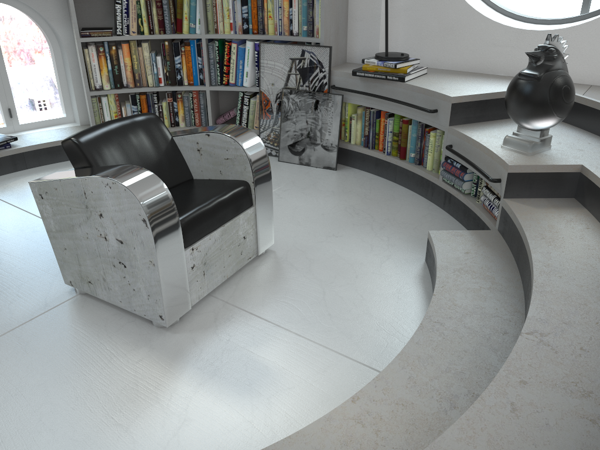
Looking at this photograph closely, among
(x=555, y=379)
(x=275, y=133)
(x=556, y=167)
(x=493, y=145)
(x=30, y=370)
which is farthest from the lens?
(x=275, y=133)

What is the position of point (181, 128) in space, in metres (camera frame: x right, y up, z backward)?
(-0.97, 0.66, -4.24)

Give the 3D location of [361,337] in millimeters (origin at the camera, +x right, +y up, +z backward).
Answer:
(251, -524, -2131)

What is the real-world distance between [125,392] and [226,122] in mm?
2896

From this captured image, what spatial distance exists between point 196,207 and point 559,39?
1.89 meters

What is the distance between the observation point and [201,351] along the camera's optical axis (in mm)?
2059

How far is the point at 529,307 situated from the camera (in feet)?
5.68

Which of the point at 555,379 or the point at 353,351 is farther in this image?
the point at 353,351

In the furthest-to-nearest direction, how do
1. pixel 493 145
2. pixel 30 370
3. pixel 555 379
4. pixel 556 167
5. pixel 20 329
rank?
pixel 493 145, pixel 556 167, pixel 20 329, pixel 30 370, pixel 555 379

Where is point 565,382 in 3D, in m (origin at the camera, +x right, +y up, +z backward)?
(0.73, -0.47, -1.42)

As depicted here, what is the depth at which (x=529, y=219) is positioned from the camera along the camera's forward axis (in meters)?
2.32

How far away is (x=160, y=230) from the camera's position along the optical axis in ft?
6.53

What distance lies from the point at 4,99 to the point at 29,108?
27.1 metres

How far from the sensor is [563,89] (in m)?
2.43

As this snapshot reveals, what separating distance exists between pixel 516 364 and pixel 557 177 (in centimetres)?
131

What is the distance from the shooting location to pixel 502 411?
1.33 meters

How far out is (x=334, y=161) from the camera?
150 inches

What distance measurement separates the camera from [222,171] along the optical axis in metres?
2.57

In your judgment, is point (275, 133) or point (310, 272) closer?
point (310, 272)

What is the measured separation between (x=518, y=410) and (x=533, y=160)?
150 centimetres

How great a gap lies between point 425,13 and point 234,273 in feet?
7.71

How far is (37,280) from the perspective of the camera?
99.6 inches

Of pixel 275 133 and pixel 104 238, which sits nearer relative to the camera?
pixel 104 238
